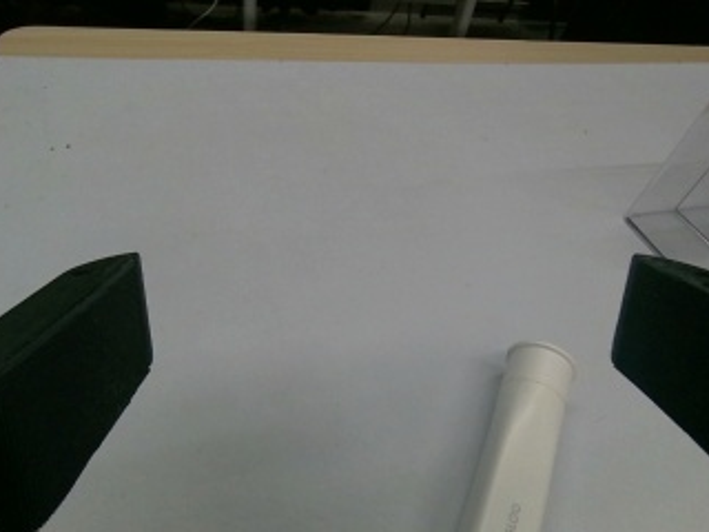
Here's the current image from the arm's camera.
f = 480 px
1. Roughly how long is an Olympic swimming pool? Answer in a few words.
50 metres
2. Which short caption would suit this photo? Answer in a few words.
White tube between gripper jaws
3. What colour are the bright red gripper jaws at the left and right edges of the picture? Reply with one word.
Black
4. For this image, determine the depth of the surface at (601, 506).
6.7in.
5. Estimate the camera's range to the tube at (521, 442).
6.3in.
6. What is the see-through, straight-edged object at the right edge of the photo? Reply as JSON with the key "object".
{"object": "clear plastic box"}
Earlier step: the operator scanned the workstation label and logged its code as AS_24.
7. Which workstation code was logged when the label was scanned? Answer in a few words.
AS_24
